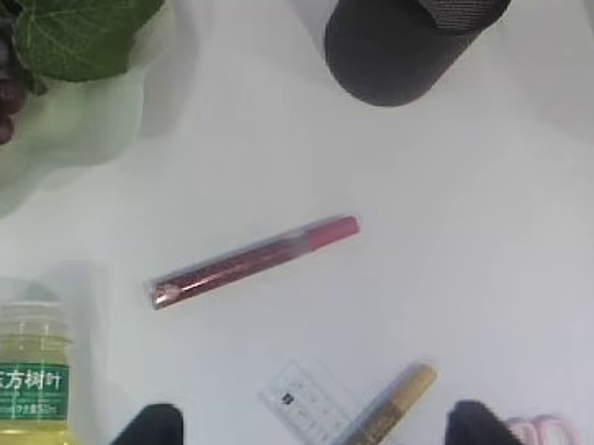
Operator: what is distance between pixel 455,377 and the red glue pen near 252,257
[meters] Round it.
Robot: ~0.14 m.
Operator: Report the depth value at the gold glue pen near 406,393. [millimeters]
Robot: ~469 mm.
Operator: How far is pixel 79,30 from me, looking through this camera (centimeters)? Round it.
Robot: ~41 cm.
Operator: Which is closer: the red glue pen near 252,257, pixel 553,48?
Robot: The red glue pen near 252,257.
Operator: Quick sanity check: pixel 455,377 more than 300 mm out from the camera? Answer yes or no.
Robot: Yes.
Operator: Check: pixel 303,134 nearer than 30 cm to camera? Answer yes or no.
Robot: No.
